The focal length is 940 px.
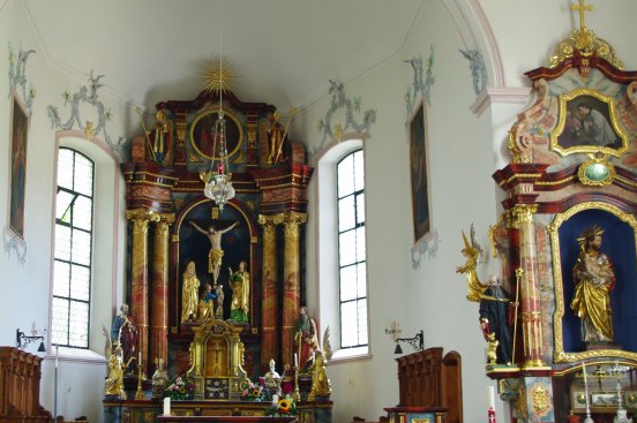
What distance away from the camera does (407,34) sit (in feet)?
59.9

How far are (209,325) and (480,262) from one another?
7916 mm

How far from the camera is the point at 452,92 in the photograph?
1560 cm

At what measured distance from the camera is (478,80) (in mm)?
14272

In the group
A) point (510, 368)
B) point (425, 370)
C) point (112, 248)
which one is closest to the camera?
point (510, 368)

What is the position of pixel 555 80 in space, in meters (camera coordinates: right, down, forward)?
(3.34, -1.86, 13.91)

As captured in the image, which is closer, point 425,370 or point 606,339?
point 606,339

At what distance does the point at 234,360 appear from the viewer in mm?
19951

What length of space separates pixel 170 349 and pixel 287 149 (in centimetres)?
525

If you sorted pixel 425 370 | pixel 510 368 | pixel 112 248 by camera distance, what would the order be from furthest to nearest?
pixel 112 248 → pixel 425 370 → pixel 510 368

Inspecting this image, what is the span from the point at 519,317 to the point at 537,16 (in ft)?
14.7

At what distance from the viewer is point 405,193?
1812cm

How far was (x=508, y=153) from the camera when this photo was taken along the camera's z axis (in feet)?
44.9

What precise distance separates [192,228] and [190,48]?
4.09 metres

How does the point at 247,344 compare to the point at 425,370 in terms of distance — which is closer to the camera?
the point at 425,370

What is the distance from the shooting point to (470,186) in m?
14.7

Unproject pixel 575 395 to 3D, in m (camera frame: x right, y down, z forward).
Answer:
(3.36, 2.44, 12.83)

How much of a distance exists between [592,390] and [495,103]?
4.16 m

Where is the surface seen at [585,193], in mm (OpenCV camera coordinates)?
(3692, -249, 13646)

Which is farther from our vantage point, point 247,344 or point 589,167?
point 247,344

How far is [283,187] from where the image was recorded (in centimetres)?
2131

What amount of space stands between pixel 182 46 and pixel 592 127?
10363mm

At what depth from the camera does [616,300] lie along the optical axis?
13.7 meters
